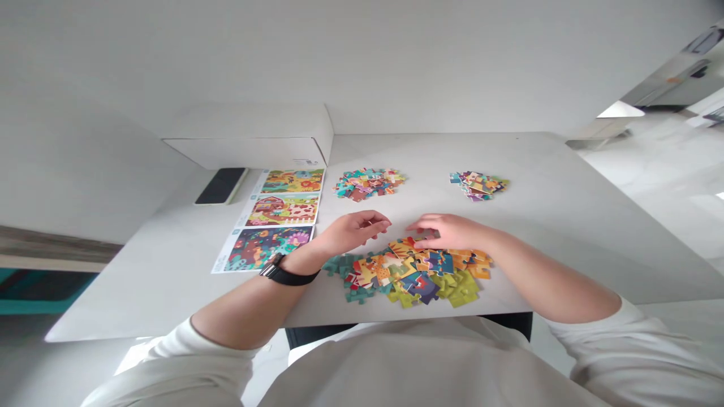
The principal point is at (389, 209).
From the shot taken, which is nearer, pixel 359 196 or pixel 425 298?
pixel 425 298

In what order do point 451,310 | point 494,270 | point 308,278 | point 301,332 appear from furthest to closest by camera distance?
point 301,332 > point 494,270 > point 451,310 > point 308,278

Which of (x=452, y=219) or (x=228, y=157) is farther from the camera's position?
(x=228, y=157)

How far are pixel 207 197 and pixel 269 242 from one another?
0.258m

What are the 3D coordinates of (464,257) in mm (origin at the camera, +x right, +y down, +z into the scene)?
(153, 131, 363)

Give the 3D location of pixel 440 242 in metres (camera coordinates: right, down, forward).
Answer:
(0.092, 0.081, 0.321)

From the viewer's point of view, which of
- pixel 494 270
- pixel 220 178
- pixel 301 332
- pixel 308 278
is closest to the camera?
pixel 308 278

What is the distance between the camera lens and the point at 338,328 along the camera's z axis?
42.2 centimetres

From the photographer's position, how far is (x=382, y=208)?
17.44 inches

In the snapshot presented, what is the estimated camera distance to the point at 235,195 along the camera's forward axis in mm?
462

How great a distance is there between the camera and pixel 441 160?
0.585m

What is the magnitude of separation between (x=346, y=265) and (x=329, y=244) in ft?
0.352

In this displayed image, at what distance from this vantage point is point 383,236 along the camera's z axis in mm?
394

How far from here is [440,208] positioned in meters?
0.445

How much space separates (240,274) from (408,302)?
33.3 centimetres

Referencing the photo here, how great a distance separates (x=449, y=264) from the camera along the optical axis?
341 mm

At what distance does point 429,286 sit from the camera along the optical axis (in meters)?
0.315

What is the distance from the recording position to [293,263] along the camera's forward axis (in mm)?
262

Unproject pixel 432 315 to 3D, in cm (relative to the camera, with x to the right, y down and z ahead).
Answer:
(7.7, 24.8, 31.3)

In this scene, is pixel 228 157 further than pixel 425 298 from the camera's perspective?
Yes

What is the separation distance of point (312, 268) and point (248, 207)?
0.321 meters

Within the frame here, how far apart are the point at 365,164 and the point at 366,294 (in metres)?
0.452

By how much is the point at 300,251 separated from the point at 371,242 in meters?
0.149
